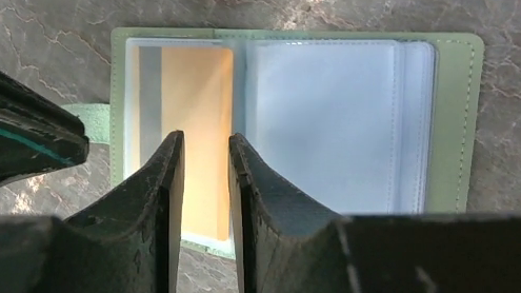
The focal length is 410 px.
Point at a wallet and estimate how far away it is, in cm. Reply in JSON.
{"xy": [363, 117], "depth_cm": 15.1}
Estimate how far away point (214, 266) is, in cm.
19.9
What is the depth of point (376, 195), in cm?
15.3
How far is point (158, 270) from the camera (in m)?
0.071
